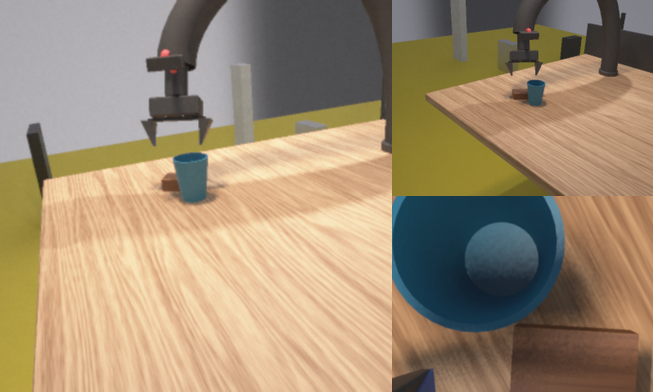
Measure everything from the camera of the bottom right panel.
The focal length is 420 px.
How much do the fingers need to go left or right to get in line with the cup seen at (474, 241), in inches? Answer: Left 2.0 in
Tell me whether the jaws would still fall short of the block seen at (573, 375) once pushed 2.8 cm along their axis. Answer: Yes
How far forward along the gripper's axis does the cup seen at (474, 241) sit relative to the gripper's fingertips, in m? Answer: 0.101 m
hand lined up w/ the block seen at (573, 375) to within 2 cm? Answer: No
